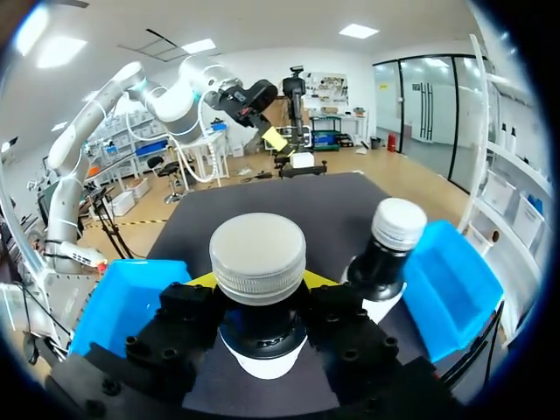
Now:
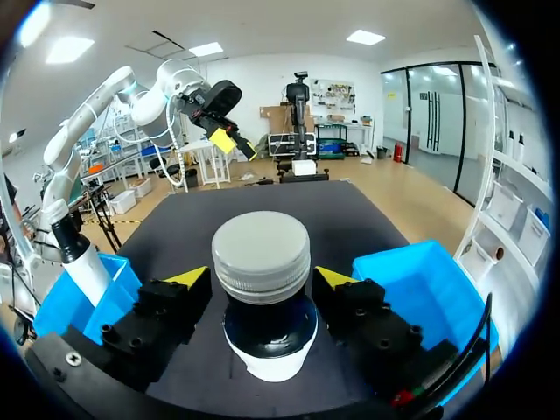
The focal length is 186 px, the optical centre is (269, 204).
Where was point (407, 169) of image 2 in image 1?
[401, 158]
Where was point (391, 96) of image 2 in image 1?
[384, 88]
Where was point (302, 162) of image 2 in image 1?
[300, 155]
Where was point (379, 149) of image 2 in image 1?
[373, 139]
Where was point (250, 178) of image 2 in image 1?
[248, 173]
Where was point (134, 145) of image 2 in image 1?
[128, 146]
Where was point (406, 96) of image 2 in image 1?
[399, 87]
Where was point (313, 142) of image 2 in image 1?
[308, 134]
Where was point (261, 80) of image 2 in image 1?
[254, 74]
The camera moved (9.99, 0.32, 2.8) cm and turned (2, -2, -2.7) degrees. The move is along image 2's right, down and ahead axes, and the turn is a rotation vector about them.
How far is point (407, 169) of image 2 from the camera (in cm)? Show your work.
In image 1: (401, 158)
Lens distortion: too large to triangulate
Depth ~ 301.4 cm
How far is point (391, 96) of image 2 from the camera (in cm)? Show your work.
In image 1: (384, 88)
Lens distortion: too large to triangulate
Depth ~ 329.5 cm
